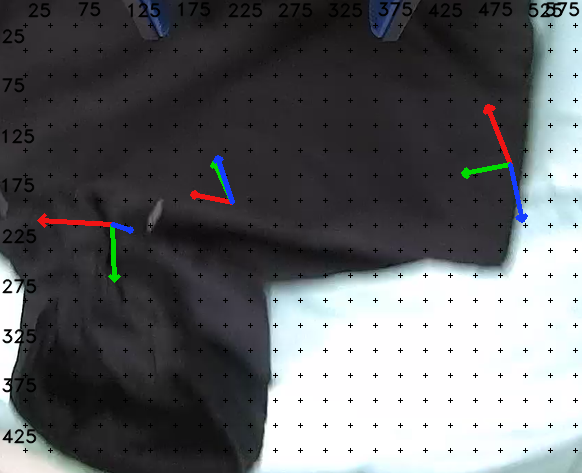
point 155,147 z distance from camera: 22 cm
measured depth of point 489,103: 18 cm
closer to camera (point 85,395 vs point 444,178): Point 444,178
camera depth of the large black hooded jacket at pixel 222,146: 21 cm
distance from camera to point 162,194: 24 cm
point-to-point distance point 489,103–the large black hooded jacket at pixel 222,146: 13 cm
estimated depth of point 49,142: 23 cm
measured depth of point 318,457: 55 cm
